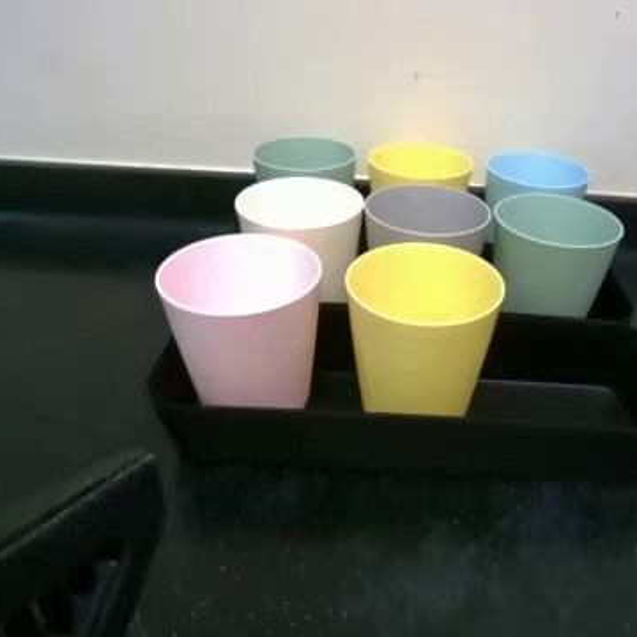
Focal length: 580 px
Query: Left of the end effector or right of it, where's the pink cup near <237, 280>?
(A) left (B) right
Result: (A) left
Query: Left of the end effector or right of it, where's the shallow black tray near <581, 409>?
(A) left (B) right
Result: (B) right
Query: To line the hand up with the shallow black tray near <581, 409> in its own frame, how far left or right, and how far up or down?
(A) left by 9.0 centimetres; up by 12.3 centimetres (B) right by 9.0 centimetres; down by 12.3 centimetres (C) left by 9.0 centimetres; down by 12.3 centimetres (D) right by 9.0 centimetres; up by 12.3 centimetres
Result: (B) right by 9.0 centimetres; down by 12.3 centimetres
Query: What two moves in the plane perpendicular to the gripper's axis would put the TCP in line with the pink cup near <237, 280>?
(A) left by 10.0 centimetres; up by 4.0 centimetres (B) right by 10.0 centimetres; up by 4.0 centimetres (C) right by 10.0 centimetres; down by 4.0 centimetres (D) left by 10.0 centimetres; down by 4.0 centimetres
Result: (D) left by 10.0 centimetres; down by 4.0 centimetres
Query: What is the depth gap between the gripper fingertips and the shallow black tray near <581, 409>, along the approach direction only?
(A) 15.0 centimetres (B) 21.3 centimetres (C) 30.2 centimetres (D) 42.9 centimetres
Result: (B) 21.3 centimetres
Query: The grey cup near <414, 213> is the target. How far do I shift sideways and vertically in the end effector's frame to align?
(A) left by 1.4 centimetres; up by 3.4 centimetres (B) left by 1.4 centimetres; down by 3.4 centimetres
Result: (B) left by 1.4 centimetres; down by 3.4 centimetres
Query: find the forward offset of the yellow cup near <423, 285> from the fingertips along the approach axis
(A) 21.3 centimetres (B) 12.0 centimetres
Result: (A) 21.3 centimetres
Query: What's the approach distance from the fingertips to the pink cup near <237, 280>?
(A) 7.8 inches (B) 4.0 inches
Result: (A) 7.8 inches
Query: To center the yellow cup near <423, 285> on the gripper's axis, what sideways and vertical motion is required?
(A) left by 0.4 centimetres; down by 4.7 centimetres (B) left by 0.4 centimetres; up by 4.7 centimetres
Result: (A) left by 0.4 centimetres; down by 4.7 centimetres
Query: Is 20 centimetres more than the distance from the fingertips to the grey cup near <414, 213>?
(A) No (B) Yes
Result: (A) No
